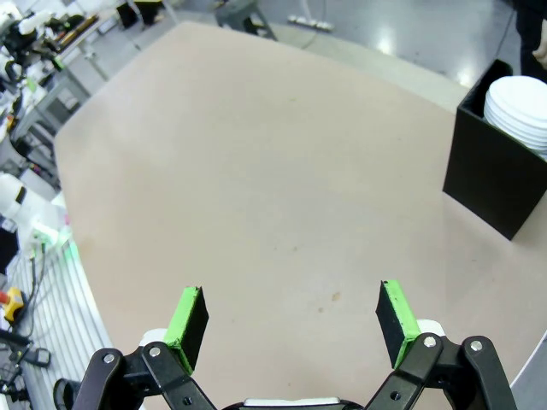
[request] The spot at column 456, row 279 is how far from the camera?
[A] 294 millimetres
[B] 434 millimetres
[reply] A
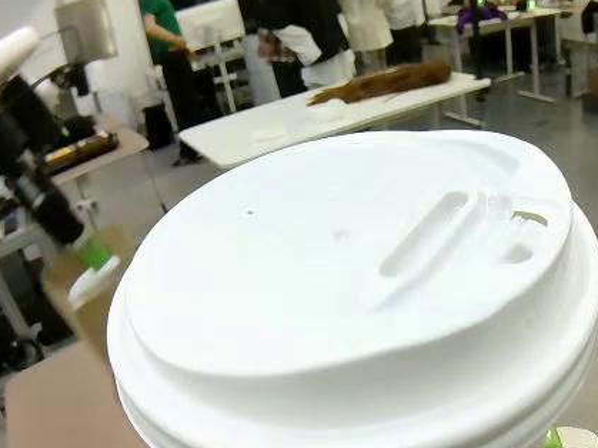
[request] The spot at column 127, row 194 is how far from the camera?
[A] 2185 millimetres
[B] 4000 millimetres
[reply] B
